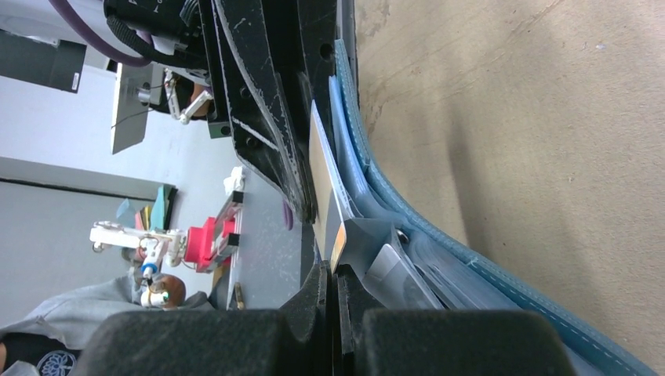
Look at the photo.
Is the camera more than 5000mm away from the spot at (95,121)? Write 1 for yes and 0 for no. 0
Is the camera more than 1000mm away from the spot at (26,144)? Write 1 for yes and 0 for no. 1
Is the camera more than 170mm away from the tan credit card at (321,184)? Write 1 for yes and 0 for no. 0
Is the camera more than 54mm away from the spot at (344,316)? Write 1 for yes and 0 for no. 1
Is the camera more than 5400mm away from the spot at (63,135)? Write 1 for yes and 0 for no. 0
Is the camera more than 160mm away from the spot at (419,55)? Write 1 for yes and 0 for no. 1
